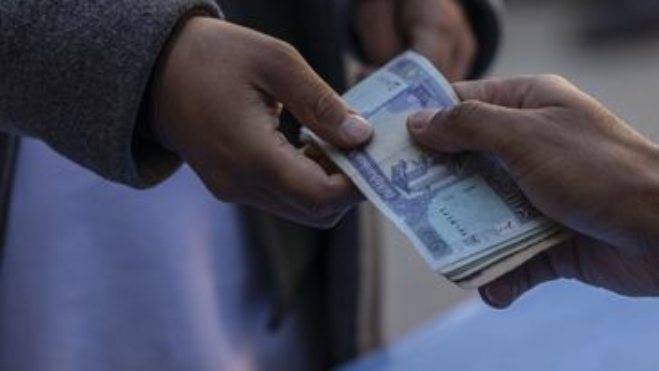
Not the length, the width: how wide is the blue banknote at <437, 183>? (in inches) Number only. 2.7
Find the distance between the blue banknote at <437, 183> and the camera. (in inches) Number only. 43.8
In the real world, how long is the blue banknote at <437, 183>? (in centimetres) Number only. 14.0
